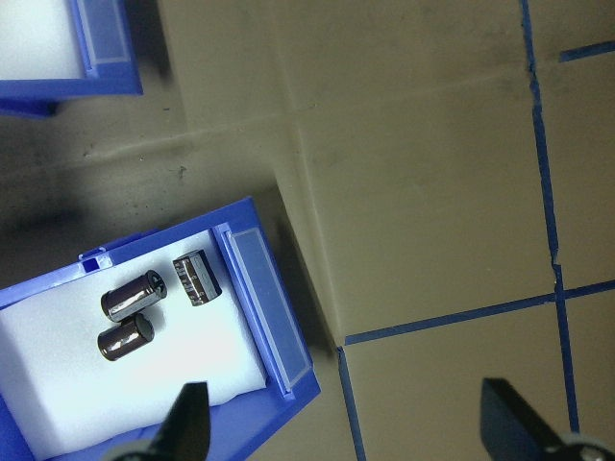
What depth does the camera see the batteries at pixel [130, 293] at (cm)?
38.0 centimetres.

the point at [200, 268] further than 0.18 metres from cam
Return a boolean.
True

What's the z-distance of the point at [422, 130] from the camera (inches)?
16.6 inches.

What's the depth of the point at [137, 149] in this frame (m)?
0.422 metres.

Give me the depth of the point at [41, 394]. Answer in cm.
42.2 centimetres.

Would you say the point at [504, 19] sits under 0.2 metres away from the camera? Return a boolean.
False

